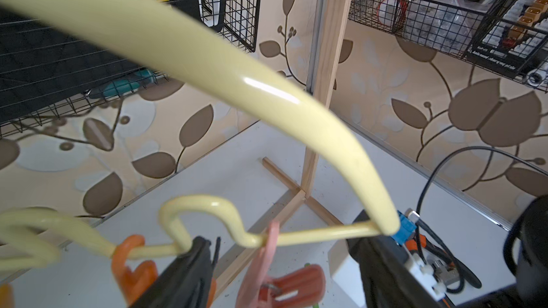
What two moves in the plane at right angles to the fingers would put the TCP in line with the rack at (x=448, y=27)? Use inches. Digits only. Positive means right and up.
[9.7, 2.3]
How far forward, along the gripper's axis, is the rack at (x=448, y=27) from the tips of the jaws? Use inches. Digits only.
11.7
